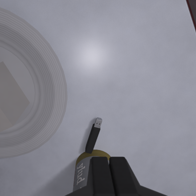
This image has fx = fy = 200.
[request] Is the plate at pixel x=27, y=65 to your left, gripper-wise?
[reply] yes
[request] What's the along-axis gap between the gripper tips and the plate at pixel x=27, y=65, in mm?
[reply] around 156mm
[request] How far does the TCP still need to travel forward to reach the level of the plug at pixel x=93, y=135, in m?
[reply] around 0.156m
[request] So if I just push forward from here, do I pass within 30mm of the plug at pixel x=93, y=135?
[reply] no
